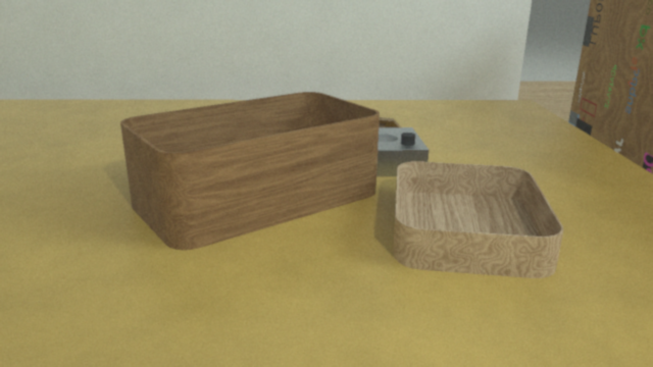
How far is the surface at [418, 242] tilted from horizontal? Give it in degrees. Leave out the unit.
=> 90
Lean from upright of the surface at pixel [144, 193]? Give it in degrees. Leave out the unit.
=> 0
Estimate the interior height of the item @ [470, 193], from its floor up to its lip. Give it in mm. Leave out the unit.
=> 33
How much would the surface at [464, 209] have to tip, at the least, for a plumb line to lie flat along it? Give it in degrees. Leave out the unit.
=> 90
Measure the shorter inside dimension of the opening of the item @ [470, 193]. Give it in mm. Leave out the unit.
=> 122
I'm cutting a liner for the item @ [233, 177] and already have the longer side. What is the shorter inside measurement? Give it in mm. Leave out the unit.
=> 119
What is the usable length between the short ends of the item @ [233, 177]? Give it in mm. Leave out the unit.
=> 214
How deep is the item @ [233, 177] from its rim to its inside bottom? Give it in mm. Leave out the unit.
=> 80
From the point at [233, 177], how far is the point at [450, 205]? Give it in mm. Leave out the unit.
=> 212
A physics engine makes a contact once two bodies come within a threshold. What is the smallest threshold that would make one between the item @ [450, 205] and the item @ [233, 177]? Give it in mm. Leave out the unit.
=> 22
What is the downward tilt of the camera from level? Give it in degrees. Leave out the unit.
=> 22
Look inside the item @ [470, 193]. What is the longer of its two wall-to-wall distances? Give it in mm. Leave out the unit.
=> 148
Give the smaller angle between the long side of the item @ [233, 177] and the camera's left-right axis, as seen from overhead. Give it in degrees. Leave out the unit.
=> 36
